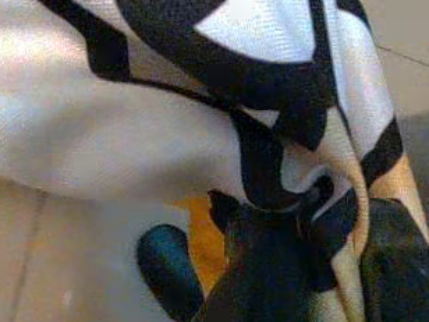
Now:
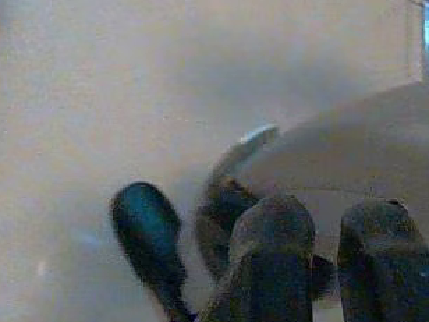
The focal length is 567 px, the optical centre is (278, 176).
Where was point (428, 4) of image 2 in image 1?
out of view
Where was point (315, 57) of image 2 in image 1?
hidden
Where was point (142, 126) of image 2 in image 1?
hidden
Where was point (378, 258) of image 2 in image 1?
on the gripper
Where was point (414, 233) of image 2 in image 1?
on the gripper
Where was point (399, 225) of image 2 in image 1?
on the gripper
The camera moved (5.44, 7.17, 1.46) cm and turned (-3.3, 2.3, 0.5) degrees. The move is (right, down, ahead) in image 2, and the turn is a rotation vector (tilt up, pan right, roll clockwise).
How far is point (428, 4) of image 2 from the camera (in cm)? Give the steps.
Match in image 1: out of view, so can't triangulate
Estimated depth ≈ 82.6 cm
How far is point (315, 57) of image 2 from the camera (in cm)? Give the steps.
Match in image 1: hidden, so can't triangulate
Estimated depth ≈ 73.6 cm
